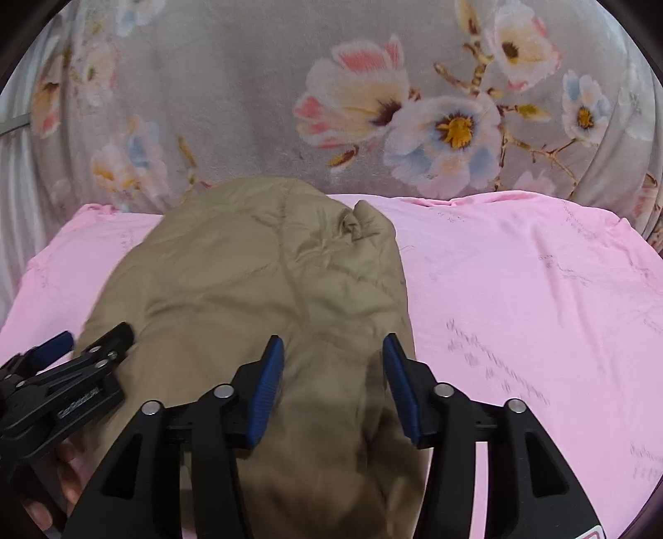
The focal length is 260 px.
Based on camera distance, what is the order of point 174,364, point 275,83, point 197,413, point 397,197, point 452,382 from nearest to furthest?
1. point 197,413
2. point 174,364
3. point 452,382
4. point 275,83
5. point 397,197

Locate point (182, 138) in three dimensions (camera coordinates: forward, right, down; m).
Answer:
(0.349, -0.266, -0.249)

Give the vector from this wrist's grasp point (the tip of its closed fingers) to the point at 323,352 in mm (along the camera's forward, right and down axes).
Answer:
(-1, -6, 2)

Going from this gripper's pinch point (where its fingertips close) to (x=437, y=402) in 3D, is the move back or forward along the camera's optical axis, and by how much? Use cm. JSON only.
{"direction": "back", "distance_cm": 5.9}

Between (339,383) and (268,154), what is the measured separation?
386 mm

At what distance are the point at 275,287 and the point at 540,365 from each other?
222mm

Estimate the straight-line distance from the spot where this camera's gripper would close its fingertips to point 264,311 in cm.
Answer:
4.7

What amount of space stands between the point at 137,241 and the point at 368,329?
43.8 centimetres

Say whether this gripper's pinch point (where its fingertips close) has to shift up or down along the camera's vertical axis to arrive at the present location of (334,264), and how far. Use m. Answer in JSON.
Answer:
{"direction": "up", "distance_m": 0.046}

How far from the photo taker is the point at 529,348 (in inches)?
6.73

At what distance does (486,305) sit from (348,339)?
0.17 m

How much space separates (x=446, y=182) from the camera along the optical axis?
40.3cm

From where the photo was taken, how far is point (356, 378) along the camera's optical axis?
11.6cm

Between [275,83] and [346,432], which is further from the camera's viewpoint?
[275,83]

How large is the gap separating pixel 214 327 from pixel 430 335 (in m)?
0.17

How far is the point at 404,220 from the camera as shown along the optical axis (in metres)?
0.35

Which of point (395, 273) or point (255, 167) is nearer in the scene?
point (395, 273)

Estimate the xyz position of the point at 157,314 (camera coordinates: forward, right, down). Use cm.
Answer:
(14.3, -11.8, 2.5)

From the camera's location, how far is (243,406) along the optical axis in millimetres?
71

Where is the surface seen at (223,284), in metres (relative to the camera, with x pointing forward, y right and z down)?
(0.155, -0.070, 0.004)

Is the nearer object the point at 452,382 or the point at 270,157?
the point at 452,382

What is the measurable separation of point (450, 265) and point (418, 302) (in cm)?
7.4

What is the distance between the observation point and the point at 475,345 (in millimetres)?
185

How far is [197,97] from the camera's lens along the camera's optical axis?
0.975 feet

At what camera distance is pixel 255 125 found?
343mm

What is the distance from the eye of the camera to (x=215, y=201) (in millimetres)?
224

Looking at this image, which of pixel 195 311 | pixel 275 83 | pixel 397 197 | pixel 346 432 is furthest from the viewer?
pixel 397 197
